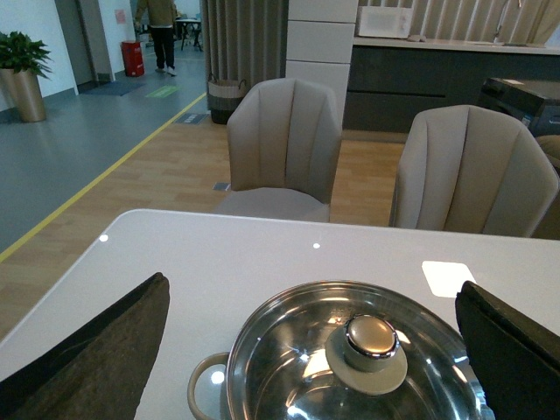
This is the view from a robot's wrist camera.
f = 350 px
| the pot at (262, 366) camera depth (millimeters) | 361 |
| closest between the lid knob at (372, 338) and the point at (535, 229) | lid knob at (372, 338) |
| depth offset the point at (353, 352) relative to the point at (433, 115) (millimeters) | -856 |
